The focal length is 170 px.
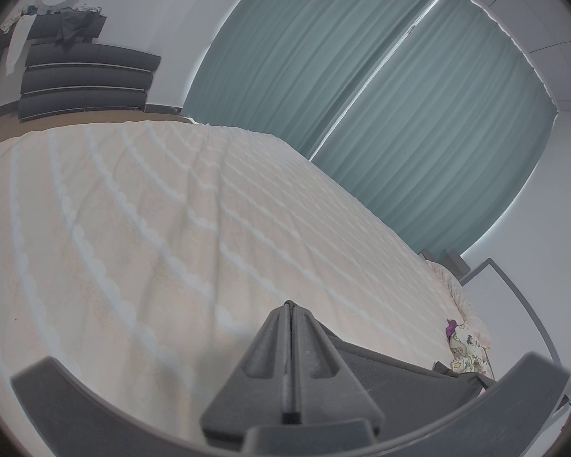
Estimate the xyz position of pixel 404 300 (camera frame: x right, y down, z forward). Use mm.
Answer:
(370, 229, 454)

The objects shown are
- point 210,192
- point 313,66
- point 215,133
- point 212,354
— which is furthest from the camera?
point 313,66

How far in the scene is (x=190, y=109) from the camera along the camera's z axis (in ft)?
5.044

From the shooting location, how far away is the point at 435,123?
0.989m

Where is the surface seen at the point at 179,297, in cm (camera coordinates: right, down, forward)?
(-11.1, 7.2, 15.9)

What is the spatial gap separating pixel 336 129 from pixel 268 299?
144.6cm

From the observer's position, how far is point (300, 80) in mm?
1163

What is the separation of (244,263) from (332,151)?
137.5 cm

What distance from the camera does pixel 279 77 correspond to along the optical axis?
1.186 m

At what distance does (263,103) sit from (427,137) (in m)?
1.457

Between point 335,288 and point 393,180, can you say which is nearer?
point 335,288

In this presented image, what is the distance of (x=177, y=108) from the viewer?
1.513 m

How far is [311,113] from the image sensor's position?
4.129 ft

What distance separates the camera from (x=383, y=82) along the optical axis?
0.993 metres

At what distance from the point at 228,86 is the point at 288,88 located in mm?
595

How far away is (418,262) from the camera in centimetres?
94.8

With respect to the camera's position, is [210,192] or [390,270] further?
[390,270]

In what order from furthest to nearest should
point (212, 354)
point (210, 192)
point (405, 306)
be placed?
point (405, 306) > point (210, 192) > point (212, 354)

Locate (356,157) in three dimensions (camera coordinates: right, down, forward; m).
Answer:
(0.591, -0.585, 1.310)

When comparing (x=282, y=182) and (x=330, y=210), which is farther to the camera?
(x=330, y=210)

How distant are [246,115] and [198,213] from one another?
1561 mm

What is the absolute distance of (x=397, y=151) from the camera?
3.935ft

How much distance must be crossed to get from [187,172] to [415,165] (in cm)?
163.1
